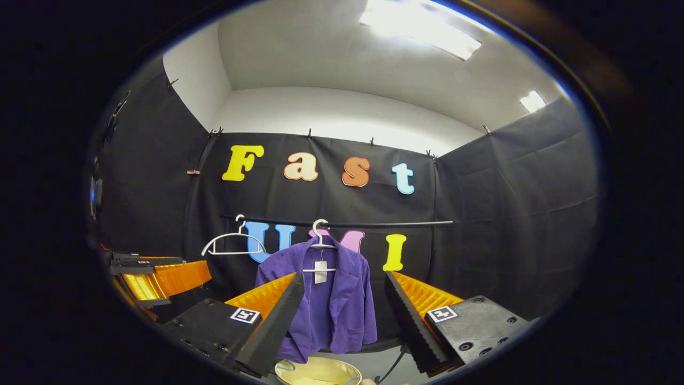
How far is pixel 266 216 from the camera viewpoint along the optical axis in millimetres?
924

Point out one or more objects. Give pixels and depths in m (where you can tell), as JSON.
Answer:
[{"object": "hamper", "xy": [318, 371]}, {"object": "bare hanger", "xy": [232, 243]}, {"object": "tag", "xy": [321, 275], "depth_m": 0.501}, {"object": "jacket", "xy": [326, 305], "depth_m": 0.456}, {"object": "rail", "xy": [395, 224], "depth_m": 0.475}]

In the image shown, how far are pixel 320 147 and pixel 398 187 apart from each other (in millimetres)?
649

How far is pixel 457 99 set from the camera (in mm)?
1666

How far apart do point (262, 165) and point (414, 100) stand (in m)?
2.23

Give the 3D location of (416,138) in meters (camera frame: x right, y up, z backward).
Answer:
(0.850, 0.784, -1.785)

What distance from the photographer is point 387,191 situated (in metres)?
1.17

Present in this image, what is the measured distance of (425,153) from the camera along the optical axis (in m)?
1.46

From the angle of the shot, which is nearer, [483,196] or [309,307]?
[309,307]

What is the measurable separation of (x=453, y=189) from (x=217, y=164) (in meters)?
1.78

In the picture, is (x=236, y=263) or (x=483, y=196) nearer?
(x=236, y=263)

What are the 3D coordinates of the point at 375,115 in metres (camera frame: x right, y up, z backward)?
(0.374, 1.084, -1.771)

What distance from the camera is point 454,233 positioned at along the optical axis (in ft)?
3.39

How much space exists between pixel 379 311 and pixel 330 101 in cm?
229.3

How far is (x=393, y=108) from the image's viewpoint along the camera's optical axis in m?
1.90

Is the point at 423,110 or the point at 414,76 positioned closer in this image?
the point at 414,76

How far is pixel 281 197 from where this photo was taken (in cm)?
98.3

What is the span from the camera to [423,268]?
1018 millimetres
